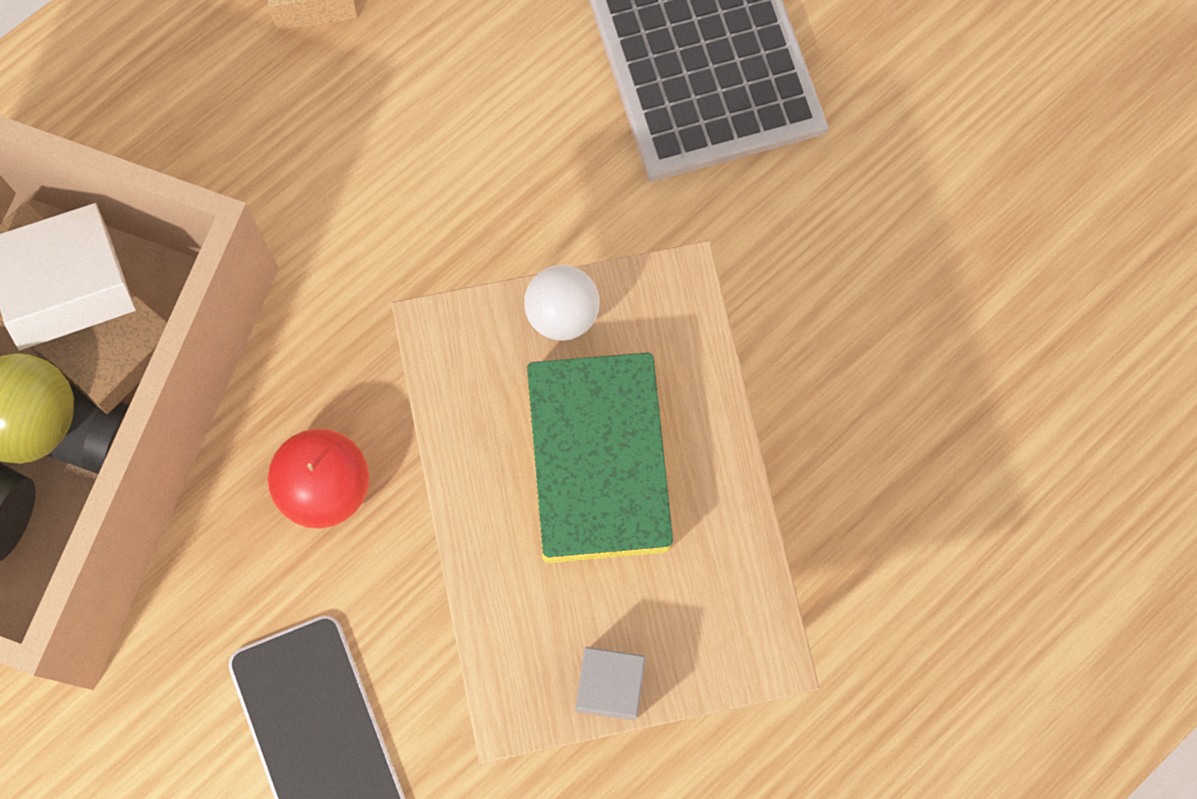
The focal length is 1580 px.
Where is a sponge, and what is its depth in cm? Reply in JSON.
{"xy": [598, 457], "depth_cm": 87.2}
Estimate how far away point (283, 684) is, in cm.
99.4
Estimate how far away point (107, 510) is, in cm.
90.6
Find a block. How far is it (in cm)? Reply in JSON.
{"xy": [610, 683], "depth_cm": 83.6}
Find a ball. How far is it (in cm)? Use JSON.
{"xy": [561, 302], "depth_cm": 87.8}
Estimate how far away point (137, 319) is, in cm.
98.9
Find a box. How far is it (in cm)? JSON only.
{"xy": [60, 277], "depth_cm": 95.5}
